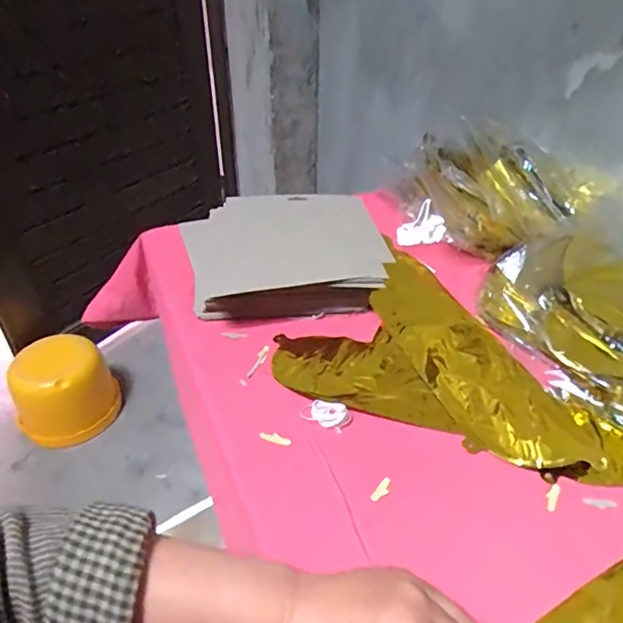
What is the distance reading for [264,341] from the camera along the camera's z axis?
0.552 m

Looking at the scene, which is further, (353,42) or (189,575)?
(353,42)

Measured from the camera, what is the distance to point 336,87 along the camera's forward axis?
50.66 inches

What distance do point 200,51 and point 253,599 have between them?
142.6 cm

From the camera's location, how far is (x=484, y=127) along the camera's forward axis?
0.726 meters

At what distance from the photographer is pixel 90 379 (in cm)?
135.5

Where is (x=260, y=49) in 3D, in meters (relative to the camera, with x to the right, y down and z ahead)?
(-0.126, -0.654, 1.274)

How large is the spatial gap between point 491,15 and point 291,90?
1.857 ft

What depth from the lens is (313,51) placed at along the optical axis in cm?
123.7

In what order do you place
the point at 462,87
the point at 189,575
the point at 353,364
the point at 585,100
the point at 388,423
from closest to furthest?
the point at 189,575 < the point at 388,423 < the point at 353,364 < the point at 585,100 < the point at 462,87

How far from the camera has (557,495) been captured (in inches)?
17.02

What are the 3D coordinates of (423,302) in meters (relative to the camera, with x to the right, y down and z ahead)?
(0.132, -0.010, 0.607)

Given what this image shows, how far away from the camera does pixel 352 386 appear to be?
0.522 m

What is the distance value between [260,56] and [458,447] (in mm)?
1158

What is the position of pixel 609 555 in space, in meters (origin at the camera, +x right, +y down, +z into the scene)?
(0.227, 0.186, 0.390)

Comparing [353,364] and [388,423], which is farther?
[353,364]

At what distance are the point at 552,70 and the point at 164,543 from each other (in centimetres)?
76.5

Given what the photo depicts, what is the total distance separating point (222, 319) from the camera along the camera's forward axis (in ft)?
1.899

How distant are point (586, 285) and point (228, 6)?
1120 millimetres

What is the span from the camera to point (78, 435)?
1382 mm

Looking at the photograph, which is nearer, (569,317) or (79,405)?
(569,317)

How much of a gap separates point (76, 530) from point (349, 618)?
6.56 inches

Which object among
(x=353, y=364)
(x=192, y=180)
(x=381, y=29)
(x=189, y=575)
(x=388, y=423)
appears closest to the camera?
(x=189, y=575)
